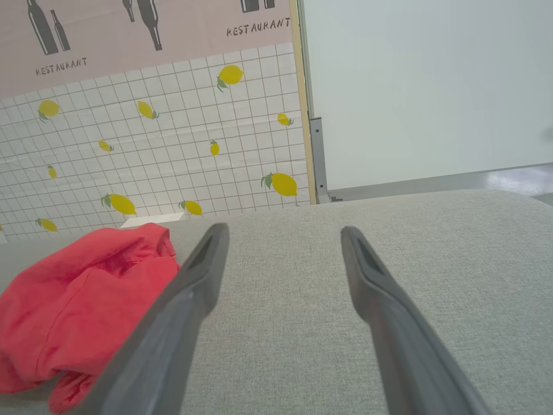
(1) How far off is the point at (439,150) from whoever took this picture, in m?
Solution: 1.054 meters.
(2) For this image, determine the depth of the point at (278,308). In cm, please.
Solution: 26.3 centimeters from the camera.
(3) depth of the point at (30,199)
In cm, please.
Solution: The point at (30,199) sits about 102.5 centimeters away.
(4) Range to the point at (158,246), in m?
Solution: 0.318 meters, roughly.
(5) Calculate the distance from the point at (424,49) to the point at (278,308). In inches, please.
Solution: Roughly 39.5 inches in a straight line.
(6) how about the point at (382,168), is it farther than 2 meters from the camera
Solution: no
